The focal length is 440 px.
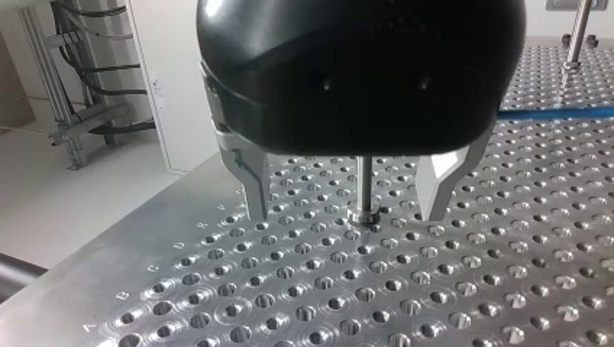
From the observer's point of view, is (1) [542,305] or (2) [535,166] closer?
(1) [542,305]

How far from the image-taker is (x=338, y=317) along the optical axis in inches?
7.38

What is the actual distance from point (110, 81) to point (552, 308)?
204.1 centimetres

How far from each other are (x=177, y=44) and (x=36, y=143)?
112.1 centimetres

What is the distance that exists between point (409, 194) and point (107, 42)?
1.91 m

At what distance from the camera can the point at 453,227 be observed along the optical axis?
0.786ft

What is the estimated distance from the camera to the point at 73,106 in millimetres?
1869

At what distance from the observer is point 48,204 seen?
1624 millimetres

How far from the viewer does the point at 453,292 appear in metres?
0.20

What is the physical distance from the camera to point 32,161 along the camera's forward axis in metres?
1.95

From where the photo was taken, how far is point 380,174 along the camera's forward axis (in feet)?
0.97

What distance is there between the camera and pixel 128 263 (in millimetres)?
225

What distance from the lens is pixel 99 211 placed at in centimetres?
155.8

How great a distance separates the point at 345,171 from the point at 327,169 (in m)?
0.01

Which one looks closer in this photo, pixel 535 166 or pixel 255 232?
pixel 255 232

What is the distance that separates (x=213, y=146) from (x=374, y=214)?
4.713 feet

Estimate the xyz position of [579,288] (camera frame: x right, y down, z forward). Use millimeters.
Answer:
(119, 45, 196)

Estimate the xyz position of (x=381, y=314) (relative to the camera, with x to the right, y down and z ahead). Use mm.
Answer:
(30, 54, 188)

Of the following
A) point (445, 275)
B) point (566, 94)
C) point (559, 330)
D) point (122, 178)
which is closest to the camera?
point (559, 330)

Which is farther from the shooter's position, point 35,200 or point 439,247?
point 35,200

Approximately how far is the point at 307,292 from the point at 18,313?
130 millimetres

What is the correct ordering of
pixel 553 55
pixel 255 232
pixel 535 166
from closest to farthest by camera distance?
pixel 255 232, pixel 535 166, pixel 553 55

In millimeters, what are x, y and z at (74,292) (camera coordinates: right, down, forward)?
(-111, 50, 207)
